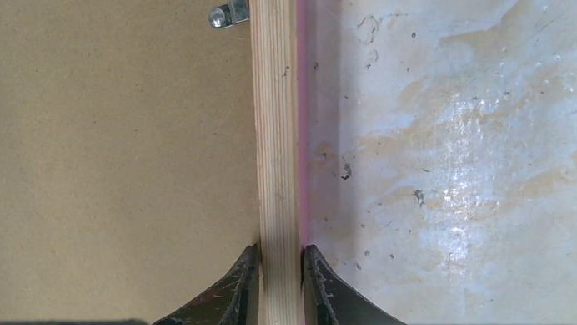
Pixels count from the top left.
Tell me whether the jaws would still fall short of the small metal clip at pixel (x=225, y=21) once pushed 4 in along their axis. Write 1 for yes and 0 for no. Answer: 0
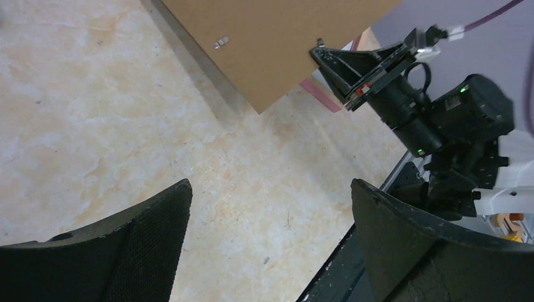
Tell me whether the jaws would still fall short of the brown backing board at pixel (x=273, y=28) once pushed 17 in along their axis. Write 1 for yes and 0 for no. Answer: 0
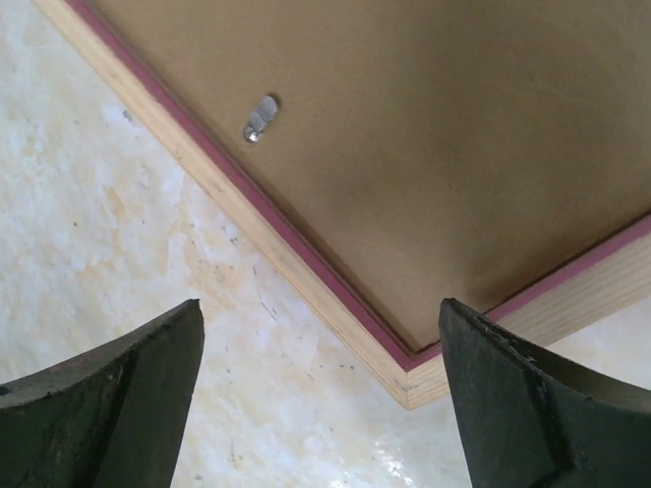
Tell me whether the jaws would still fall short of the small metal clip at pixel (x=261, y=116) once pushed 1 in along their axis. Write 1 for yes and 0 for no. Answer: 1
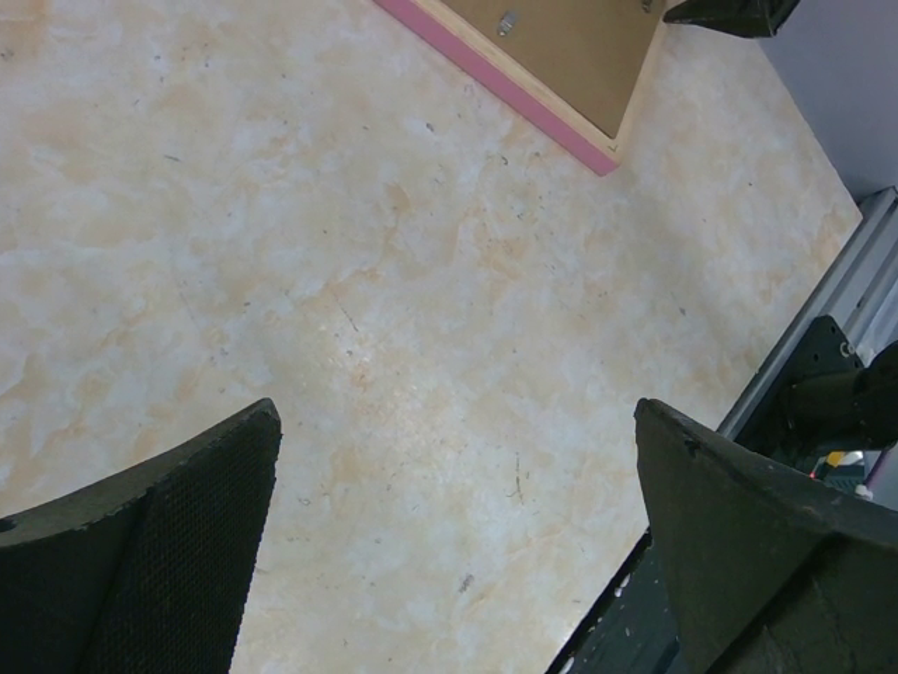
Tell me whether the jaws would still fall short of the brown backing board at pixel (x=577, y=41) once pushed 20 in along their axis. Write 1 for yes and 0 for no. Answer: 0
